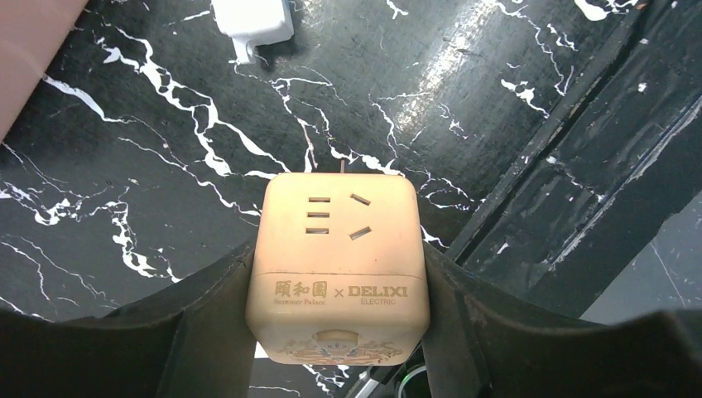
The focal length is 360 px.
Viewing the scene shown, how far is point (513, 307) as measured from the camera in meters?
0.078

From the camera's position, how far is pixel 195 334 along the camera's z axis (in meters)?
0.077

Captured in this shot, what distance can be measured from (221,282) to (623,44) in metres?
0.298

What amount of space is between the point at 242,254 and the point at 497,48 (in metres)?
0.219

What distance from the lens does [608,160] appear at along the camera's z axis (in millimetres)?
267

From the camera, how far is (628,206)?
278 mm

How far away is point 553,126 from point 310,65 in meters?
0.179

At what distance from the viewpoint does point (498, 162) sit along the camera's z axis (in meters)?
0.264

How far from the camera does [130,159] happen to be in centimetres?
25.5

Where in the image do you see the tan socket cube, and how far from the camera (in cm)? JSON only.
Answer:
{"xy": [338, 265], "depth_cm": 10.8}

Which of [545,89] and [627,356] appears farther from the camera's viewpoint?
[545,89]

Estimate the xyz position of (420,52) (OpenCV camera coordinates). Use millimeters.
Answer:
(51, -100, 238)

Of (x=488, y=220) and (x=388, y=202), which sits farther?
(x=488, y=220)

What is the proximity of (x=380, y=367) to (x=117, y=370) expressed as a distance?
1.000 ft

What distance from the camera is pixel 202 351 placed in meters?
0.080

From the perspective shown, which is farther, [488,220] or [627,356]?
[488,220]

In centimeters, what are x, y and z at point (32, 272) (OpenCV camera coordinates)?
(-24.8, 5.6, 28.0)

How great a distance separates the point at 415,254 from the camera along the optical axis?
11.3 centimetres
